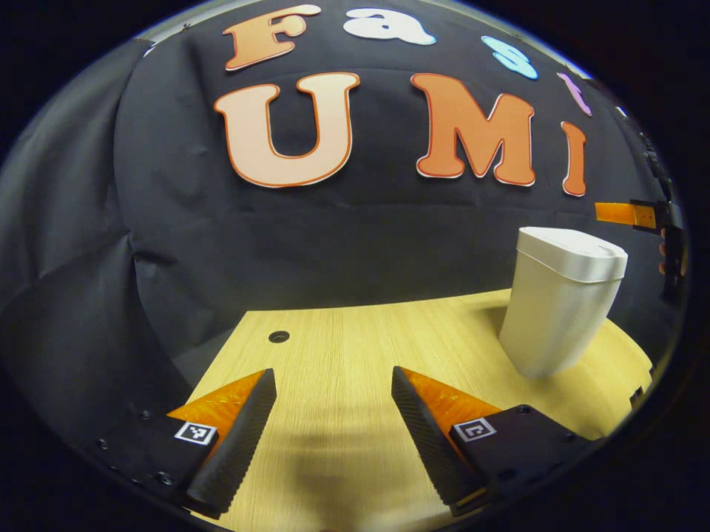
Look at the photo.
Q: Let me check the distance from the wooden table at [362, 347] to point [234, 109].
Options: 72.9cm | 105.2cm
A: 72.9cm
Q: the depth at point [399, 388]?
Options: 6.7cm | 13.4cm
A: 13.4cm
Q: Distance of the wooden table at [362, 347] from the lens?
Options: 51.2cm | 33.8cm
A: 51.2cm
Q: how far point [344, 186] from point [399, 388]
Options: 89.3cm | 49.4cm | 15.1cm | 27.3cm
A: 49.4cm
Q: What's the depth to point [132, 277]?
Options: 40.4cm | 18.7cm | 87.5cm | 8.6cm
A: 40.4cm
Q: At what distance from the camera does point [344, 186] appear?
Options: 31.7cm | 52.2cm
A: 52.2cm
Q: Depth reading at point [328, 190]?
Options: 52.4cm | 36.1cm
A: 52.4cm
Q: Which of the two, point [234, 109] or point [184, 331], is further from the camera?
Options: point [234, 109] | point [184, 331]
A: point [184, 331]
